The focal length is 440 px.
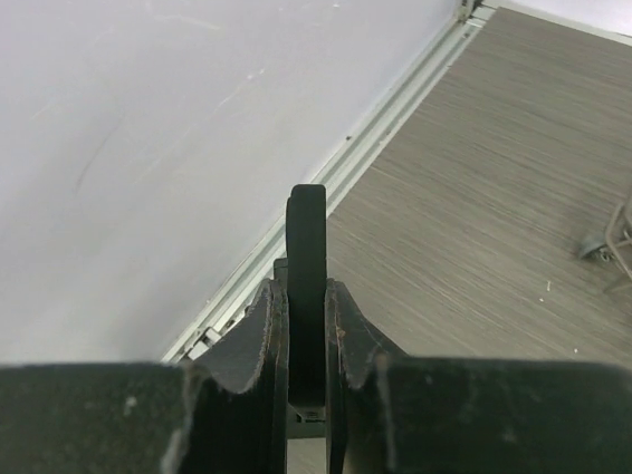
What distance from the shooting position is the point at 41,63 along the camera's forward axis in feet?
0.863

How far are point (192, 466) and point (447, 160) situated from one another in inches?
21.11

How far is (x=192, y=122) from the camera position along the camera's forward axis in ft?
1.254

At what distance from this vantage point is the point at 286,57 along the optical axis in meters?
0.438

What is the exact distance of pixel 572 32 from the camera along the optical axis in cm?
59.6

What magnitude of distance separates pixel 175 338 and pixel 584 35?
2.185ft

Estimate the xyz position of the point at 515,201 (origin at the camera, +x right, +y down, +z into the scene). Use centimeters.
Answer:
(22.6, -4.0, 49.5)

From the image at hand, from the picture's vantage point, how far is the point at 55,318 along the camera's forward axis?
0.371 metres

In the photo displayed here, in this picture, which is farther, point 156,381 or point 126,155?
point 126,155

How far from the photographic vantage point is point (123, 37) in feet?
0.968

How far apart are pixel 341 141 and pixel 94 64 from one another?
376mm

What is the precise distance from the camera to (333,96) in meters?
0.543

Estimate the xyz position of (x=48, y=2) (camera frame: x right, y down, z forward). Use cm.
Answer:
(-15.4, -13.5, 25.0)

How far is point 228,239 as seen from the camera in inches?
20.30

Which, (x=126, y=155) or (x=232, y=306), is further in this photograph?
(x=232, y=306)

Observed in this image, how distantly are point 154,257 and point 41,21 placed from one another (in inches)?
9.08

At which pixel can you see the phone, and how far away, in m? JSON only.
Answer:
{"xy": [307, 226], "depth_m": 0.138}

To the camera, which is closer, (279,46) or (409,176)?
(279,46)
